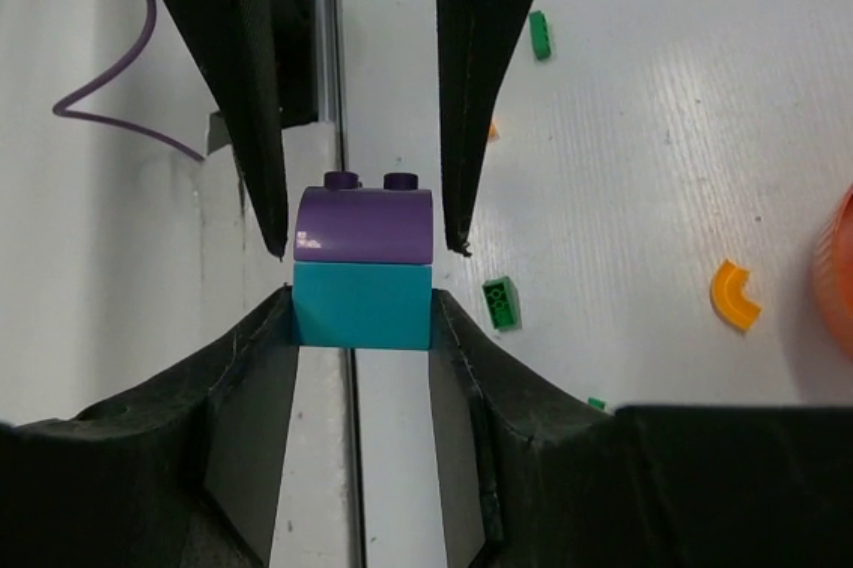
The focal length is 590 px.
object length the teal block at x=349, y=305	0.03m
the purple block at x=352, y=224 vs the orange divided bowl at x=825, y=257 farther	the orange divided bowl
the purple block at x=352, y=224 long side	0.03m
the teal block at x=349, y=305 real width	0.02m
